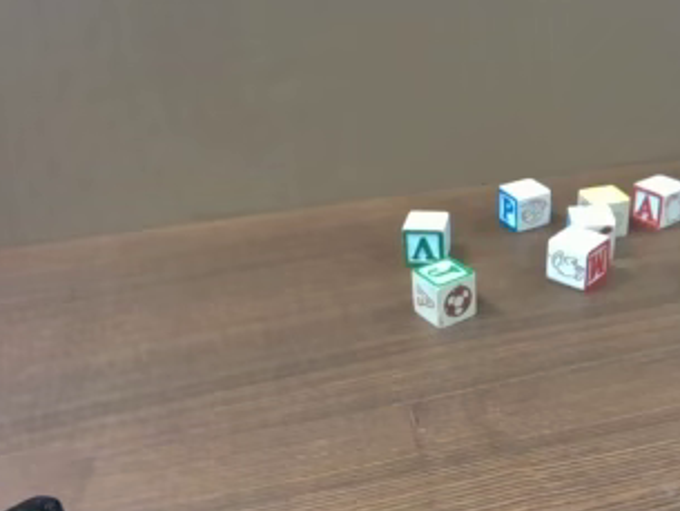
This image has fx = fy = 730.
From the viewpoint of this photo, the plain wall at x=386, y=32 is five hundred eighty millimetres away.
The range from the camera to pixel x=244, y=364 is four hundred thirty-three millimetres.
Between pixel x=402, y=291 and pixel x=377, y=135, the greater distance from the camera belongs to pixel x=377, y=135.
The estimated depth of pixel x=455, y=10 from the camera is five hundred seventy-seven millimetres.
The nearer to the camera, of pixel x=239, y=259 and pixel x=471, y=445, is pixel x=471, y=445.
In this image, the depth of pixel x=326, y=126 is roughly six hundred ten millimetres.
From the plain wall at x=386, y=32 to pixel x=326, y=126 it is ninety millimetres.
